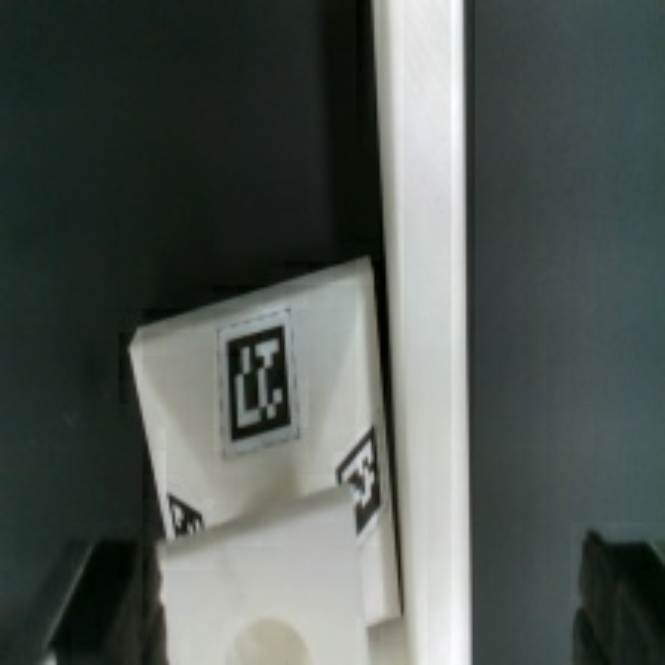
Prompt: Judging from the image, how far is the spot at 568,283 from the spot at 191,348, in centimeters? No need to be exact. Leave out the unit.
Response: 14

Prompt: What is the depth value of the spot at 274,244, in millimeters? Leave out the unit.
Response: 166

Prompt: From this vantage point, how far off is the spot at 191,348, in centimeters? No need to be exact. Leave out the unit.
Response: 16

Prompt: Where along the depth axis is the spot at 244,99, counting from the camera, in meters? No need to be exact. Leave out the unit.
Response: 0.16

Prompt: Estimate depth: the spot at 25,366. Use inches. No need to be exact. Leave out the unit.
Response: 7

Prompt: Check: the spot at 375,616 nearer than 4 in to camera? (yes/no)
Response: No

